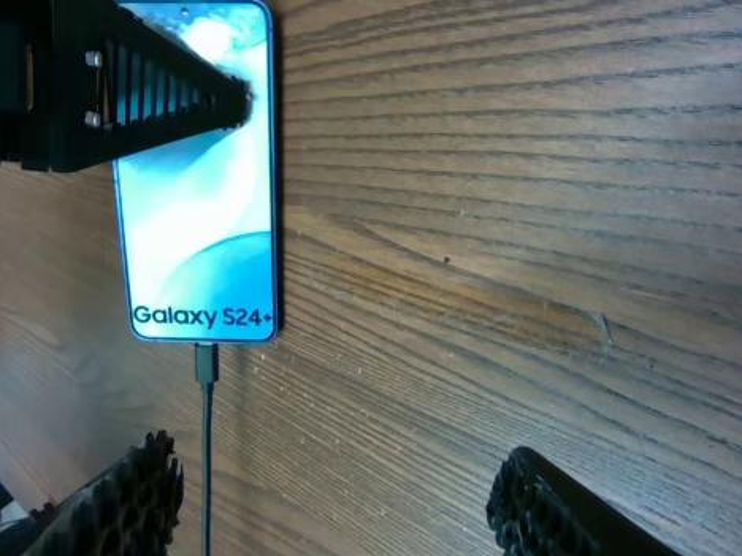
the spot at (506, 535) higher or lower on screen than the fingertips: Lower.
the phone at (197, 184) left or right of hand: Left.
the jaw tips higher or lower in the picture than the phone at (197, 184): Lower.
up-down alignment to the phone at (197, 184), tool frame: Up by 1.3 cm.
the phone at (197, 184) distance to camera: 24.3 cm.
